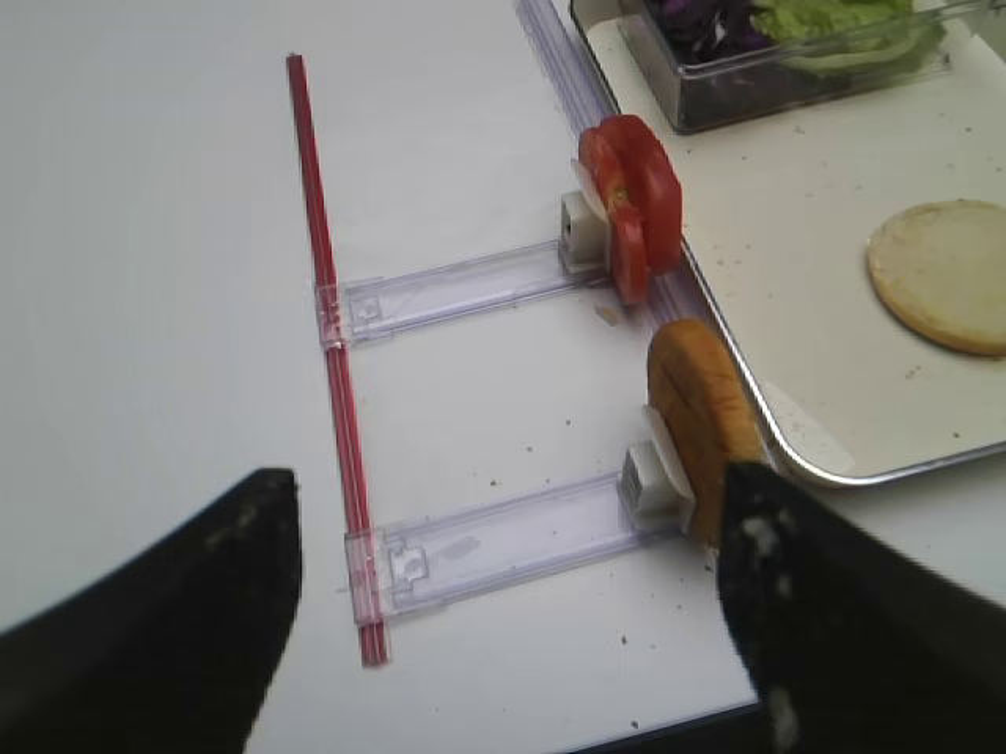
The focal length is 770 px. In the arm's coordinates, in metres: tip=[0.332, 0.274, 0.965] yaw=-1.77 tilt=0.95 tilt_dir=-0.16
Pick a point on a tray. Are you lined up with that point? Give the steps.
Tray: pixel (868, 404)
Where the gripper would land if it went straight down: (531, 712)
Error right in the image ≈ 0.157 m
Error up in the image ≈ 0.126 m
Image right, in the arm's axes = (cos(yaw), sin(yaw)) = (cos(-1.77), sin(-1.77)) = (-0.198, -0.980)
Image up, in the arm's axes = (-sin(yaw), cos(yaw)) = (0.980, -0.198)
Move = error right × image right + error up × image up = 0.157 × (-0.198, -0.980) + 0.126 × (0.980, -0.198) = (0.092, -0.179) m
New position = tip + move = (0.332, 0.274) + (0.092, -0.179) = (0.424, 0.095) m
Length of the move = √(0.092² + (-0.179)²) = 0.201 m
Lined up (within 0.02 m)? 0.201 ≥ 0.02, so no
